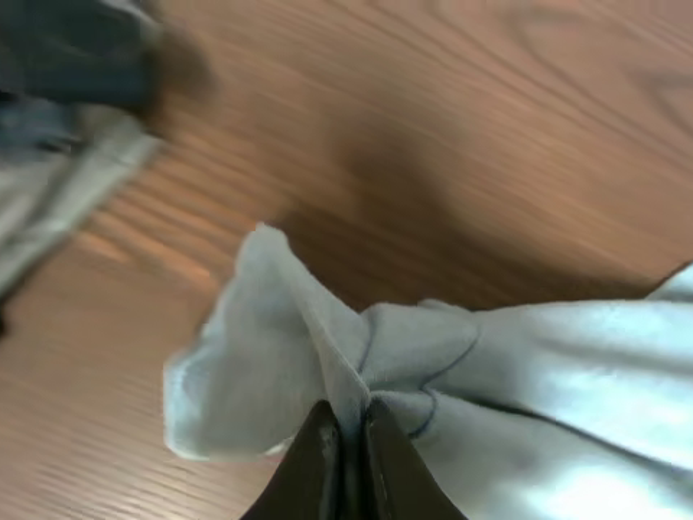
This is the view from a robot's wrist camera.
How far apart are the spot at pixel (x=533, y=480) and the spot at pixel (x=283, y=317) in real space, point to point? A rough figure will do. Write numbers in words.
sixteen centimetres
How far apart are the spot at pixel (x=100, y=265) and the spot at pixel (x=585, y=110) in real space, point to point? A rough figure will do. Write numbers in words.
thirty-two centimetres
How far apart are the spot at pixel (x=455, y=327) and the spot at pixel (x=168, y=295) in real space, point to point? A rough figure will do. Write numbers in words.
fifteen centimetres
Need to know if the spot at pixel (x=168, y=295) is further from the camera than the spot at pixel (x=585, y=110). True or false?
false
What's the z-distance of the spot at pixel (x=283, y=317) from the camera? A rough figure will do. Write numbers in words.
twenty-three centimetres
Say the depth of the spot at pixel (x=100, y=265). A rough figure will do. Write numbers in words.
twenty-three centimetres
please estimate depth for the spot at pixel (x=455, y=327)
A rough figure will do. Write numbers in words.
twenty-five centimetres
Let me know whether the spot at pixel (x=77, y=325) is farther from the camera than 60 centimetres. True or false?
false
